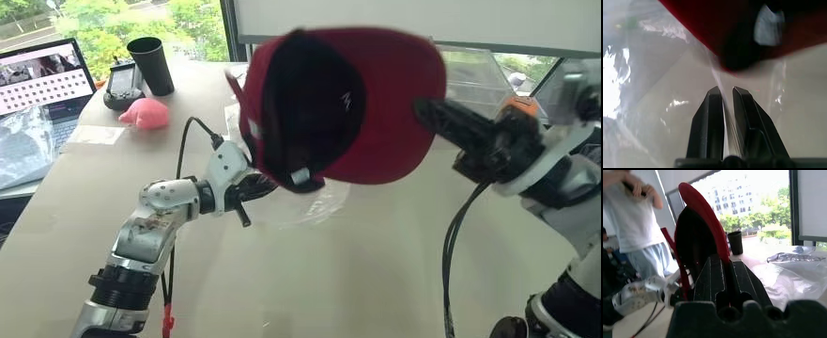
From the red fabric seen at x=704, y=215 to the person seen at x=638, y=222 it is 40.5 inches.
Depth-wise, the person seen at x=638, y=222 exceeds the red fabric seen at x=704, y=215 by 33.9 inches.
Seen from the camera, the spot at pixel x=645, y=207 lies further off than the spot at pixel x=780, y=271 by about 22.1 inches.
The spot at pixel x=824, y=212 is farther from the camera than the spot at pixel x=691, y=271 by 21.1 inches.
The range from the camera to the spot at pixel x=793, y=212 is 34.2 inches.
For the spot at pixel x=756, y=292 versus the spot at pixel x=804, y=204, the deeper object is the spot at pixel x=804, y=204.
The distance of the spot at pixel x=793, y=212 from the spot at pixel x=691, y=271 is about 36.0 inches.
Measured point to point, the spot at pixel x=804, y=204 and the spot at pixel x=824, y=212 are 4.7 inches apart.
